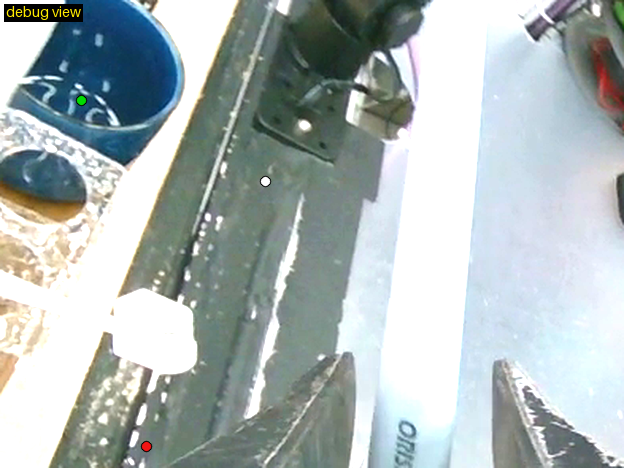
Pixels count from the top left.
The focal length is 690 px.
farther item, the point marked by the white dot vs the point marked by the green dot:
The point marked by the white dot.
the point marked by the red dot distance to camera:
15.8 inches.
